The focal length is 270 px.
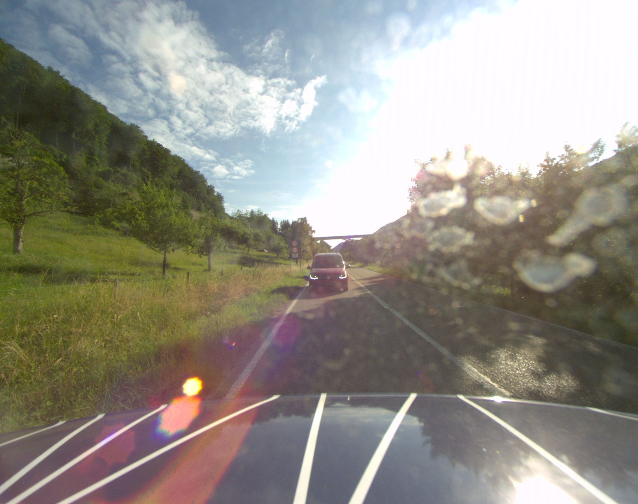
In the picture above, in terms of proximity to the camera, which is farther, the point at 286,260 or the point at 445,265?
the point at 286,260

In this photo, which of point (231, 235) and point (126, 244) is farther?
point (231, 235)

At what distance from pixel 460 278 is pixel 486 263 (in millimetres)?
8022

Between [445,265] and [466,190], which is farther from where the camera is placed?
[445,265]

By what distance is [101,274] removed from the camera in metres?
14.5

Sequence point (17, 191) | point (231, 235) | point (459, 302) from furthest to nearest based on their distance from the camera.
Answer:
point (231, 235)
point (17, 191)
point (459, 302)

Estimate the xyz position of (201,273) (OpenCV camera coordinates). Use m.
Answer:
(-10.44, 1.92, 23.96)

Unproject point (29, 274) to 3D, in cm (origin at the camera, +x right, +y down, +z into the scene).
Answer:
(-1277, 100, 1202)

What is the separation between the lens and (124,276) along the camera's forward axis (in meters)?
15.5

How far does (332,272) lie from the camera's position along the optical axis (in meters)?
11.8

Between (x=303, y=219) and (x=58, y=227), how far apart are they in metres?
32.9

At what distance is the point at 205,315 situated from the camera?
7.14 meters

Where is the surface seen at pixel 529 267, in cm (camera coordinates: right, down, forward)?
(652, 48, 805)

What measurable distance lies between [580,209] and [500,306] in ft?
10.8

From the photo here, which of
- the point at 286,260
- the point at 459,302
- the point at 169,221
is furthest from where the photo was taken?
the point at 286,260

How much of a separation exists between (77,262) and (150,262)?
243 inches

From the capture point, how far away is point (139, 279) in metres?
13.9

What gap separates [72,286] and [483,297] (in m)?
15.8

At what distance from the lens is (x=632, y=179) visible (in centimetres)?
832

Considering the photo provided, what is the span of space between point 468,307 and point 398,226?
5334cm

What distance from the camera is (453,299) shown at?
9.68 metres

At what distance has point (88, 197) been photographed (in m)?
49.8

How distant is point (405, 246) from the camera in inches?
752
